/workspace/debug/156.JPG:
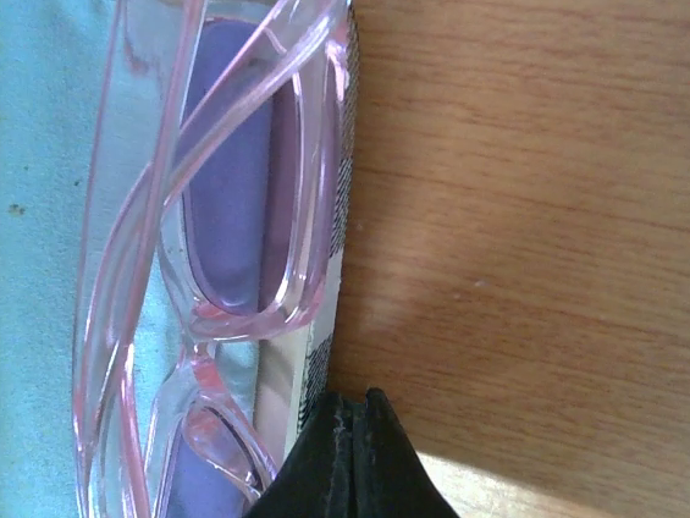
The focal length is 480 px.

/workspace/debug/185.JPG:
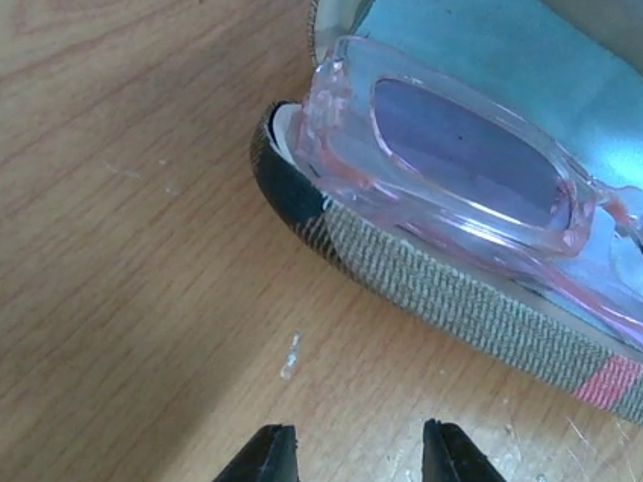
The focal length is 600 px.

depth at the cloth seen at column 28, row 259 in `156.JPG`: 98 mm
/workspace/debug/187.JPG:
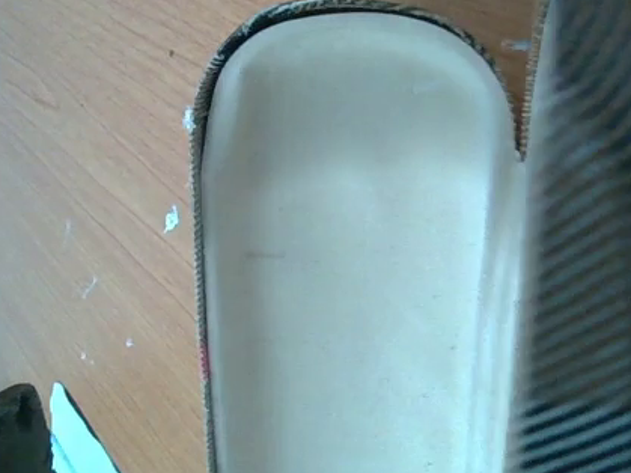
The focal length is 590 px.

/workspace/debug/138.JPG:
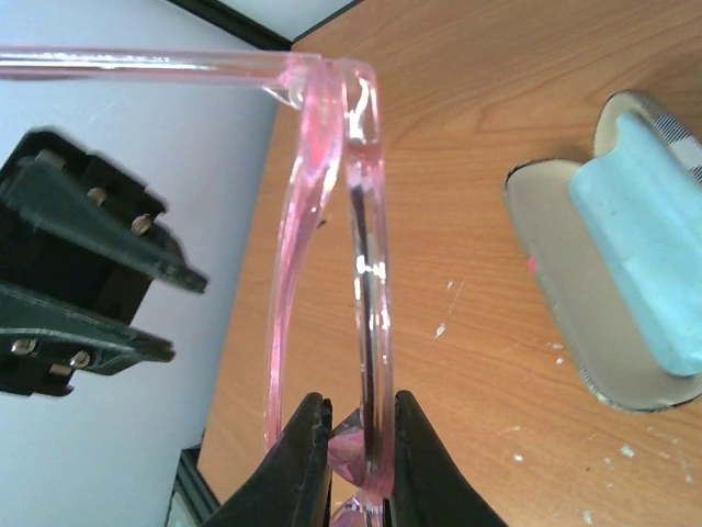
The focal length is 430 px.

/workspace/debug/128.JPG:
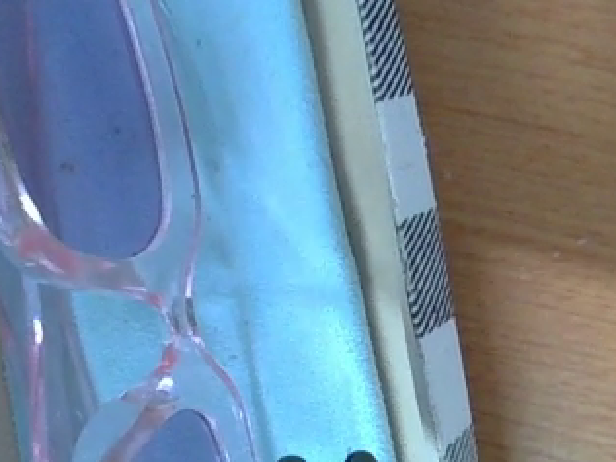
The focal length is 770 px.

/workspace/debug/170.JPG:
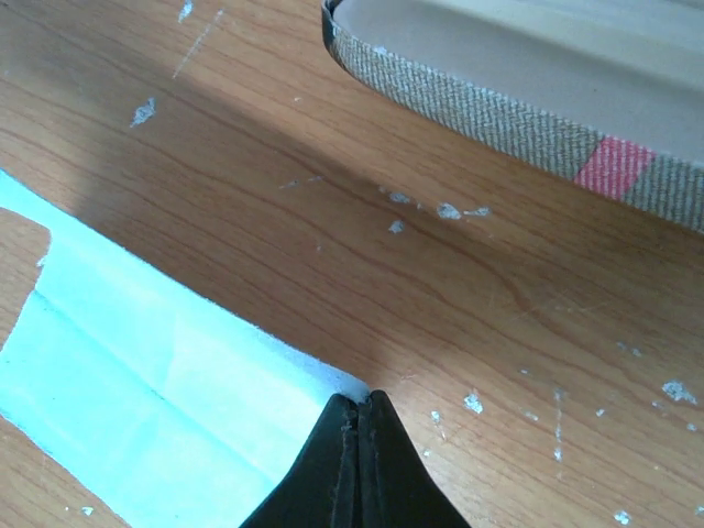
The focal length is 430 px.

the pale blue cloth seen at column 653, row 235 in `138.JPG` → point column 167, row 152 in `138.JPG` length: 658 mm
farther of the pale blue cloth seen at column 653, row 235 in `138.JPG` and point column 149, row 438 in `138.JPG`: point column 149, row 438 in `138.JPG`
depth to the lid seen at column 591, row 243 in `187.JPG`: 83 mm
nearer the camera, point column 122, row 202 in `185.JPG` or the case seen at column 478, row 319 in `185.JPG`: the case seen at column 478, row 319 in `185.JPG`
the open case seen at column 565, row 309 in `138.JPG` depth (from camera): 233 mm
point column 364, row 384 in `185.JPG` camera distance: 136 mm
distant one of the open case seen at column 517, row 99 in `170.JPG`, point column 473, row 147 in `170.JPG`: point column 473, row 147 in `170.JPG`
